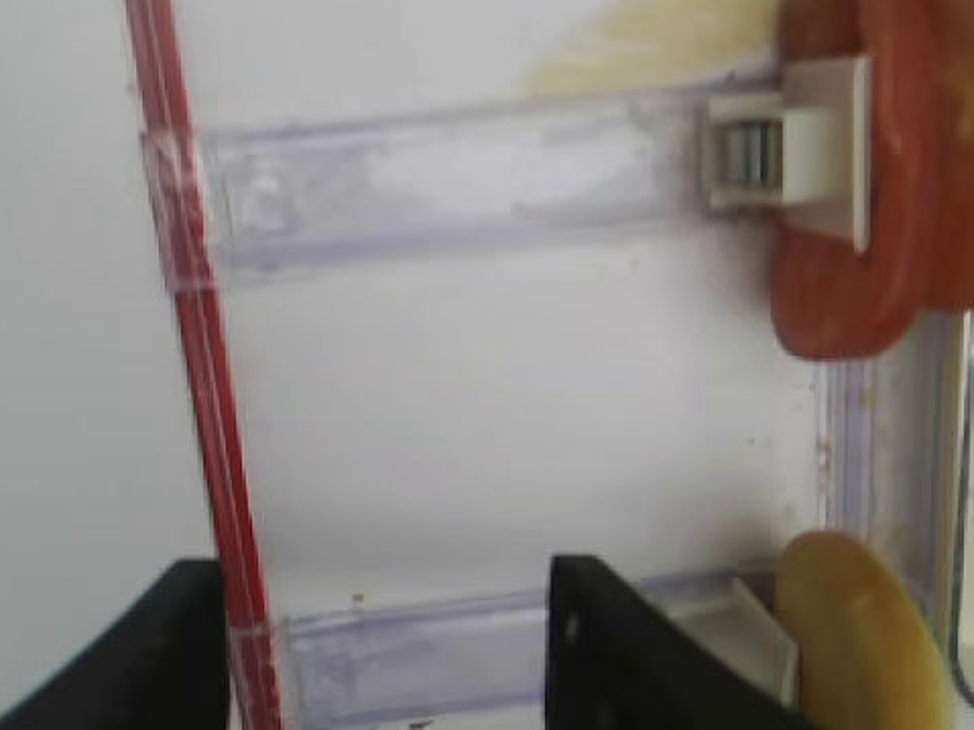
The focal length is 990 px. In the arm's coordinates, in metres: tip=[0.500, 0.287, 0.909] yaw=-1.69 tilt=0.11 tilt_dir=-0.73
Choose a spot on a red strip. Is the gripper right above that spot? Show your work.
Red strip: at (179, 212)
Going straight down, the gripper lands at: (347, 353)
Error right in the image ≈ -0.041 m
Error up in the image ≈ 0.036 m
Image right, in the arm's axes = (cos(yaw), sin(yaw)) = (cos(-1.69), sin(-1.69)) = (-0.119, -0.993)
Image up, in the arm's axes = (-sin(yaw), cos(yaw)) = (0.993, -0.119)
Move = error right * image right + error up * image up = -0.041 * (-0.119, -0.993) + 0.036 * (0.993, -0.119) = (0.041, 0.036) m
New position = tip + move = (0.500, 0.287) + (0.041, 0.036) = (0.541, 0.323) m
Length of the move = sqrt(0.041^2 + 0.036^2) = 0.055 m
Lined up (within 0.02 m)? 0.055 >= 0.02, so no
